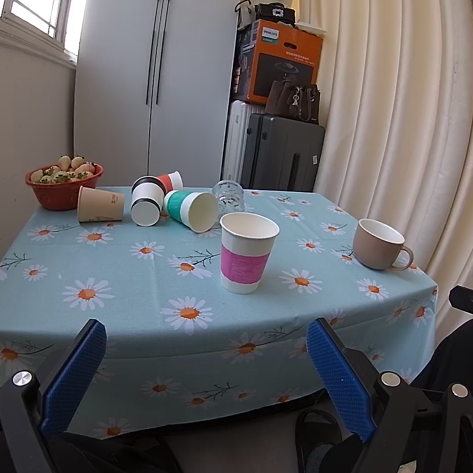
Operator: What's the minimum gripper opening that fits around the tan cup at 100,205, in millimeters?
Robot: It's about 58 mm across.
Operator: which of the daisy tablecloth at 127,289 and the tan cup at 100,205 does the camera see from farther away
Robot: The tan cup, I'd say.
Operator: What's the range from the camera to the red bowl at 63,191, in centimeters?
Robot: I'd estimate 48.3 cm.
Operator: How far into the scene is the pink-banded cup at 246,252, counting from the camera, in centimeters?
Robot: Maybe 32.0 cm.
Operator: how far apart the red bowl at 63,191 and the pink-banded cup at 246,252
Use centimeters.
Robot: 38.7 cm or so.
